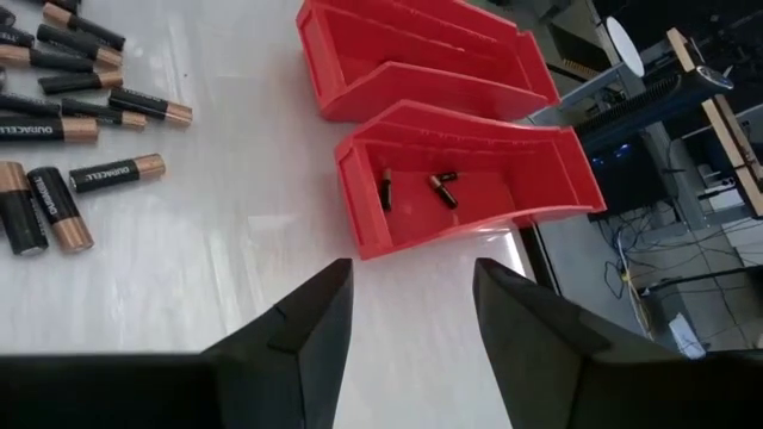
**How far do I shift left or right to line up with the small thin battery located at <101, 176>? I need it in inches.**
Just about 6.8 in to the left.

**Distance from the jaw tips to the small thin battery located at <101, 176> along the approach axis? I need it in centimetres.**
About 12.0 cm.

